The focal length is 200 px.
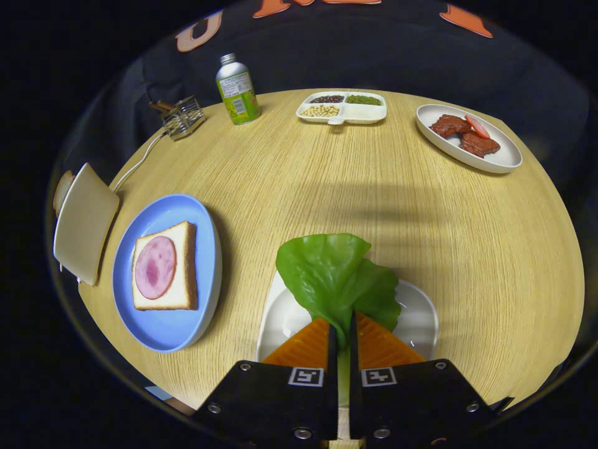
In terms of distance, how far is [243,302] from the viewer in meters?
0.176

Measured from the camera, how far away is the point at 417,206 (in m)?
0.188

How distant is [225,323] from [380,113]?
1.291 feet

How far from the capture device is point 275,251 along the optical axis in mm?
198

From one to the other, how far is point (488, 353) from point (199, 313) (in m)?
0.284

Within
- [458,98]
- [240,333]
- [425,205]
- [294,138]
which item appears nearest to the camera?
[240,333]

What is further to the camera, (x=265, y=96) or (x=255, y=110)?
(x=265, y=96)

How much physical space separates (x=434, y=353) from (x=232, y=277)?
203 mm

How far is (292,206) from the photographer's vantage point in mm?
223

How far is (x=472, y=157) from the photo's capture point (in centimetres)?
17.3

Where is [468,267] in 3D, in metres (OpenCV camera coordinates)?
(0.158, 0.047, 0.141)

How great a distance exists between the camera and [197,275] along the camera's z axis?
0.188 metres

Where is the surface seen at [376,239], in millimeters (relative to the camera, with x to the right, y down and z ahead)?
(72, 16, 181)

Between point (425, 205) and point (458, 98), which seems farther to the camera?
point (458, 98)

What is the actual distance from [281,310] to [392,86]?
620mm

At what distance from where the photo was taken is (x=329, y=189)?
0.225 meters

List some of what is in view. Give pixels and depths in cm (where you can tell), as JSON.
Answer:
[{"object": "bread slice", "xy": [62, 190]}, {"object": "cream toaster", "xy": [85, 221]}, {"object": "wire rack", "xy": [182, 115]}, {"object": "green bottle", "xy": [237, 90]}, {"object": "white tray", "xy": [423, 318], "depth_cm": 12.4}, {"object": "leafy greens", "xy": [332, 275]}]

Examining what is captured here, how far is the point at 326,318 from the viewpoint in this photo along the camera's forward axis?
0.392ft
